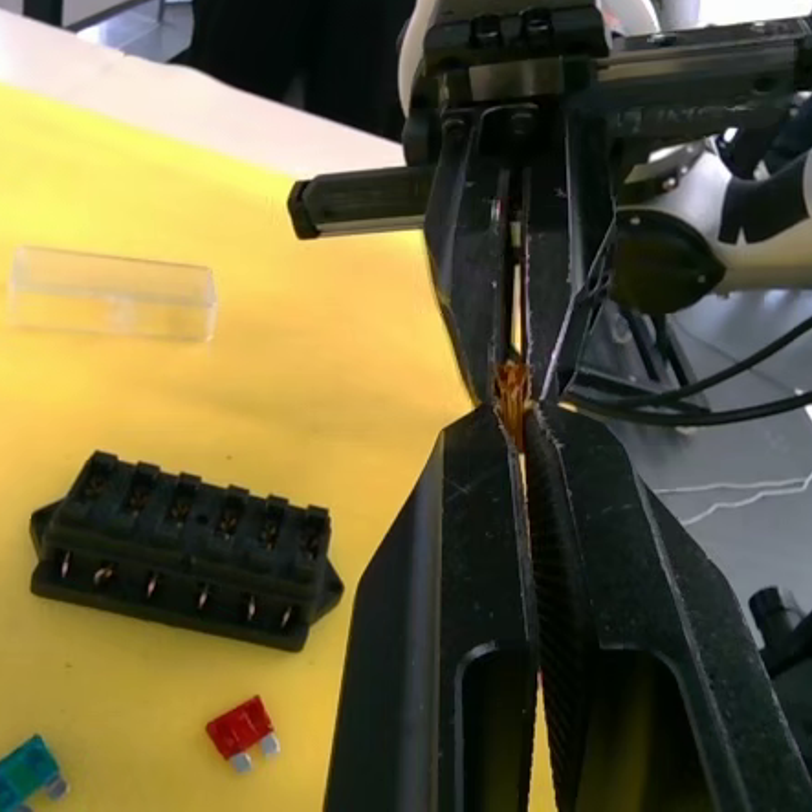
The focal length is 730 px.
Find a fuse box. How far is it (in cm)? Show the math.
Position in the image: (187, 547)
Edges: (32, 515), (341, 584)
Size in pixels = √((341 - 32)² + (584 - 515)²) = 317 px
Physical size ≈ 10.9 cm
Distance from the camera = focal length × physical size / size in pixels = 730 × 10.9 / 317 = 25.1 cm
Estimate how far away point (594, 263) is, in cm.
11.8
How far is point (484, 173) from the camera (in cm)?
13.8
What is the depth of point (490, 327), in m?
0.118
